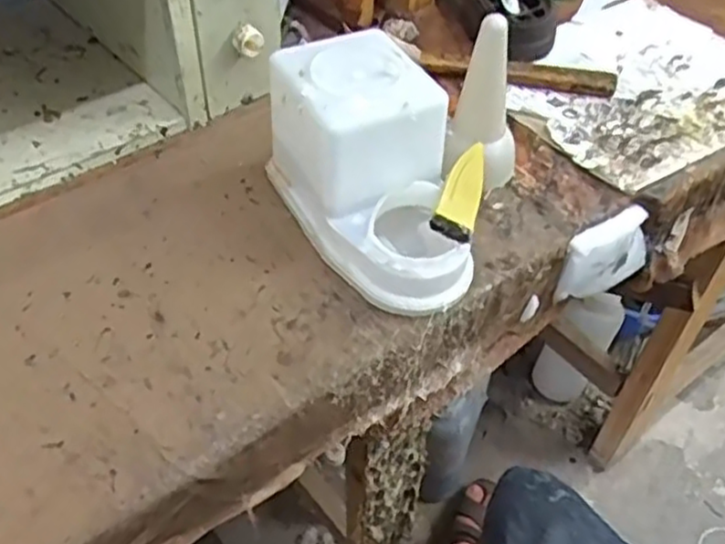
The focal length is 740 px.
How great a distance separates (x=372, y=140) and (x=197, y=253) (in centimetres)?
16.5

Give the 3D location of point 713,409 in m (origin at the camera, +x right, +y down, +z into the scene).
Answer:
(0.604, 0.236, 1.267)

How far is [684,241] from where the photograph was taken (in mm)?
696

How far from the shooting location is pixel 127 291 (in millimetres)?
538

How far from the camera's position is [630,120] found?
0.681 m

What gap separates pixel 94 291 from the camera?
0.538 metres

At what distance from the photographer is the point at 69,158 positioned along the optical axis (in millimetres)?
625

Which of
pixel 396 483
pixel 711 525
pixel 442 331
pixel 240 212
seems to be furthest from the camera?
pixel 711 525

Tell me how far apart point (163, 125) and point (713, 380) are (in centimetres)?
105.8

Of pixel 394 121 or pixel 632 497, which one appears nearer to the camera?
pixel 394 121

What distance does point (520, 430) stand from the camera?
4.015 feet

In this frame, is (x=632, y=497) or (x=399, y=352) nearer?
(x=399, y=352)

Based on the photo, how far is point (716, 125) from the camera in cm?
67.1

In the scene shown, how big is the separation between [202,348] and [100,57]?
38.1 centimetres

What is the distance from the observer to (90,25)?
0.744 meters

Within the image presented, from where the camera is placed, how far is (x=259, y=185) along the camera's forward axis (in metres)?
0.620

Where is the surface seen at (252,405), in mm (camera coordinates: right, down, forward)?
(-71, 86, 475)

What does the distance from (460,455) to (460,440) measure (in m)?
0.044

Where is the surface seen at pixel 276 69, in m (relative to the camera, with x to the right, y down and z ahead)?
(-0.065, -0.152, 0.555)

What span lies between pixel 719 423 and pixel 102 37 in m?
1.130

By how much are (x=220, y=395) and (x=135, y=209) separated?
20.0 cm

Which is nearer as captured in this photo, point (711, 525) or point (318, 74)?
point (318, 74)

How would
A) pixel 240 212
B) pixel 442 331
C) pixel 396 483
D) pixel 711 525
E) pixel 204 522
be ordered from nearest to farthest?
pixel 204 522
pixel 442 331
pixel 240 212
pixel 396 483
pixel 711 525
